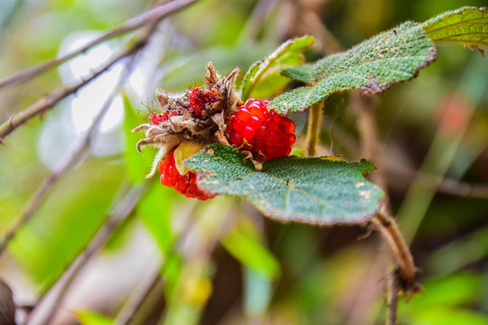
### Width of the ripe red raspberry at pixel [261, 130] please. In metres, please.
0.015 m

